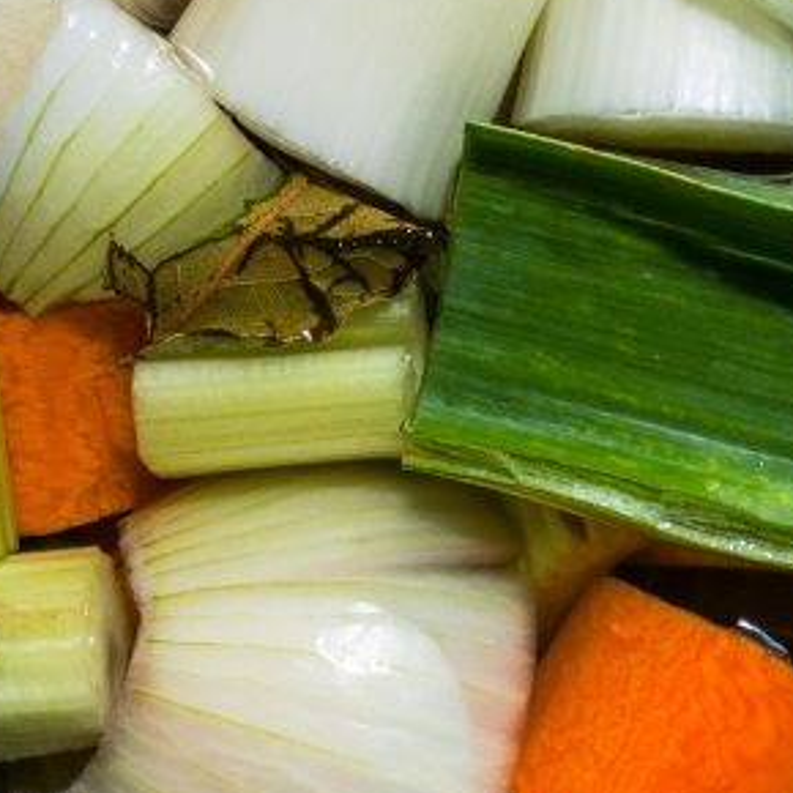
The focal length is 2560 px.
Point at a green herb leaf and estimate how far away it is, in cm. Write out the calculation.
Location: (280, 269)
Opposite edges: (116, 291), (441, 233)
Apparent span = √((441 − 116)² + (291 − 233)²) = 330 px
Actual span ≈ 3.6 cm
Distance = focal length × actual span / apparent span = 2560 × 3.6 / 330 = 27.9 cm
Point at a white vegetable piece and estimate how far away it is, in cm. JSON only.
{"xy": [367, 9], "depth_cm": 27.6}
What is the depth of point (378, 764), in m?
0.27
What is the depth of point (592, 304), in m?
0.27
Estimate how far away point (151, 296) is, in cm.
27.9
